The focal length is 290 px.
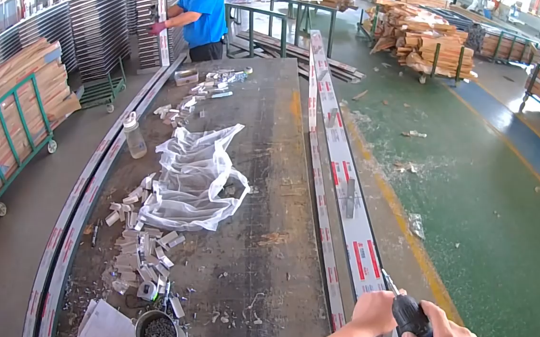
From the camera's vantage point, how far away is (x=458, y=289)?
156.9 cm

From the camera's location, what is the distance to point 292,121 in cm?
167.0

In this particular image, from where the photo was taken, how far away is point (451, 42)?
13.341ft

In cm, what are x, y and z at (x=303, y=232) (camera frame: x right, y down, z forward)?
(11.8, 23.7, 106.2)

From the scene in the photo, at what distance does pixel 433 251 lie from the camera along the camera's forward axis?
6.078 ft

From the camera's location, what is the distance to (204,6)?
7.662ft

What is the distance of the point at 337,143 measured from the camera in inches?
40.01

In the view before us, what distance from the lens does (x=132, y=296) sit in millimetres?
888

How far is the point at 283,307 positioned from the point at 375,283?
373mm

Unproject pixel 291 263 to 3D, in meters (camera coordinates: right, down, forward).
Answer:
(0.063, 0.323, 0.964)

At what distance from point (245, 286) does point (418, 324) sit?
69.4 cm

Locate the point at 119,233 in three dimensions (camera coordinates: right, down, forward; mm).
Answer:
(-663, 263, 1112)

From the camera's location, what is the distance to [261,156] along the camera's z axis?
56.43 inches

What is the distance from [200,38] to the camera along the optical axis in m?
2.50

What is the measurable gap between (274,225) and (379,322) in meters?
0.66

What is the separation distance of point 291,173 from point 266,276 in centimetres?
52.0
